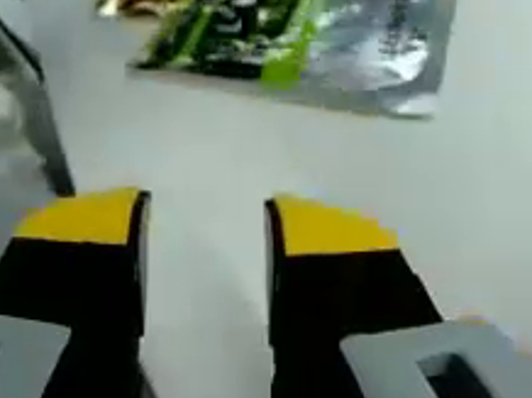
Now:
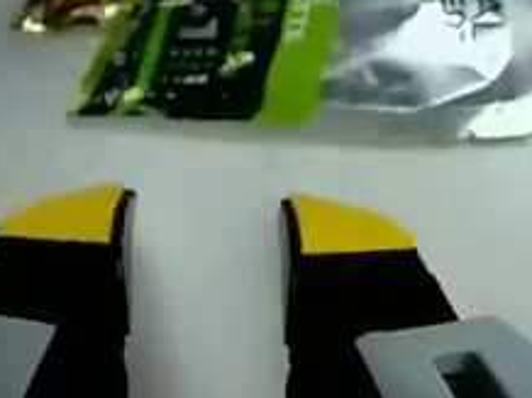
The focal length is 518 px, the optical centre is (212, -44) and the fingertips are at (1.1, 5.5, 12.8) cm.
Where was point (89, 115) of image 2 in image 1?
[145, 69]
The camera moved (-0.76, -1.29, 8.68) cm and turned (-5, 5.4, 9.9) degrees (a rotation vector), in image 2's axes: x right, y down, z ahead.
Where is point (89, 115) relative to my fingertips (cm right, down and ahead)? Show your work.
Match in image 1: (145, 69)
Lens distortion: noticeable, but triangulation still works here
Without the rotation = (145, 69) rotated by (5, -5.4, -9.9) degrees = (113, 38)
Disparity in y = 38 - 115 = -77 px
Pixels from centre = 38 - (-44) = 82 px
Depth = (focal length * move down - pixels from centre * move ahead) / disparity = (518 * (-1.29) - 82 * 8.68) / (-77) = (-668.22 - 711.76) / (-77) = -1379.98 / (-77) = 17.9 cm
Right of the camera ~ -4.5 cm
Down from the camera ~ 5.8 cm
Offset = (right, down, depth) - fingertips = (-4.5, 5.8, 17.9) - (1.1, 5.5, 12.8) = (-5.6, 0.3, 5.1) cm
Between the fingers? no
